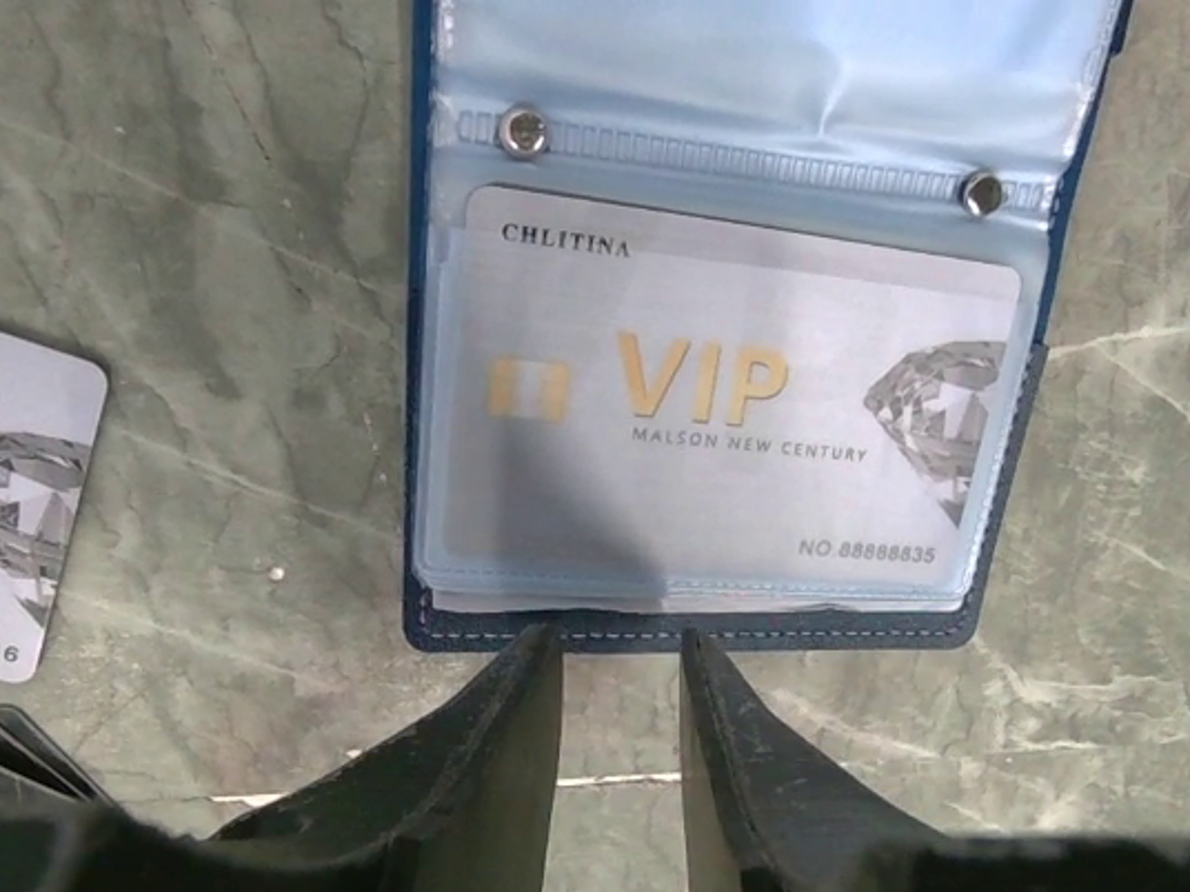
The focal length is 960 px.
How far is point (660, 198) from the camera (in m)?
0.136
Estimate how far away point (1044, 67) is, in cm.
13.8
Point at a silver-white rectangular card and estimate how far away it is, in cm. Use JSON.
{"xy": [722, 389], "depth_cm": 14.6}
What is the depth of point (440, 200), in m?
0.130
